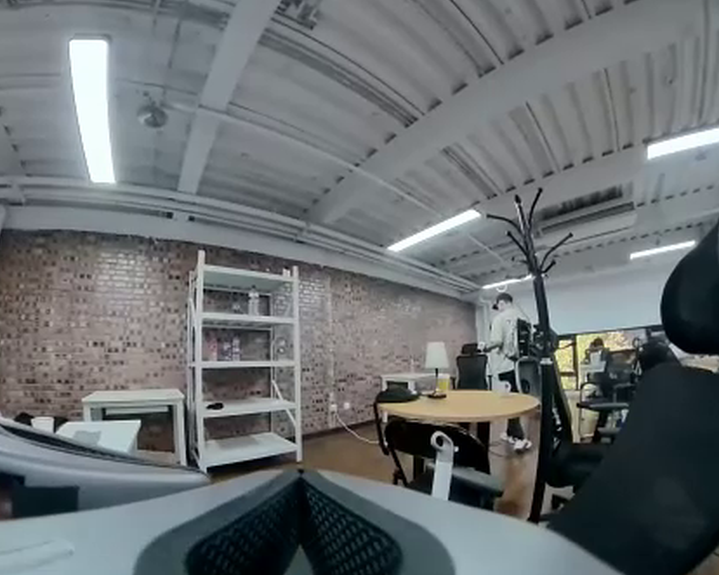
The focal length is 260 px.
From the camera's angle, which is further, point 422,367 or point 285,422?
point 422,367

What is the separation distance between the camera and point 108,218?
6.279 feet

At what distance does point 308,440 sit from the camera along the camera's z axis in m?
2.749

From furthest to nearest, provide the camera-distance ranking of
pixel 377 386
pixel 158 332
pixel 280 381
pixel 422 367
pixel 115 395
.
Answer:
pixel 422 367 → pixel 377 386 → pixel 280 381 → pixel 158 332 → pixel 115 395

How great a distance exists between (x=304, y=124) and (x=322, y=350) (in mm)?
2478

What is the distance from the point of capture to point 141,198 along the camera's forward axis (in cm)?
190.3

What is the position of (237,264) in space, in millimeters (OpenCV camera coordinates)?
(-1377, -296, 2802)

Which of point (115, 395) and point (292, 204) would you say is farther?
point (292, 204)

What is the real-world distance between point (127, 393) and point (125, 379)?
0.698ft

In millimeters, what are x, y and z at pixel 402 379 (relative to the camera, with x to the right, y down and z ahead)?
(629, 1271, 3560)

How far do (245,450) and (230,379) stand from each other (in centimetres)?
79.4

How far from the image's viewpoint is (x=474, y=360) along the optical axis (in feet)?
12.599

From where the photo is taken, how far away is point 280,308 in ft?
9.926

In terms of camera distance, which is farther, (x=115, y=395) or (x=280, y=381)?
(x=280, y=381)

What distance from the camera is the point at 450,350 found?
5204 mm

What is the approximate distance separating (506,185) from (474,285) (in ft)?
8.987

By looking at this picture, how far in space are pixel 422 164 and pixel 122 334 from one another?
3447mm

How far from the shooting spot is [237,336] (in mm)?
2578

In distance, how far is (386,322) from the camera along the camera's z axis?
4.157 m

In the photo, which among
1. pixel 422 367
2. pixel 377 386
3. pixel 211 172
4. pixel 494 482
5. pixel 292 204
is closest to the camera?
pixel 494 482

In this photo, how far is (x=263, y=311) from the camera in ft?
9.375

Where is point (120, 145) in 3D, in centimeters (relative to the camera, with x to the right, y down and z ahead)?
(-201.9, -142.0, 168.6)

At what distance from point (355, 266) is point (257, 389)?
2.277m
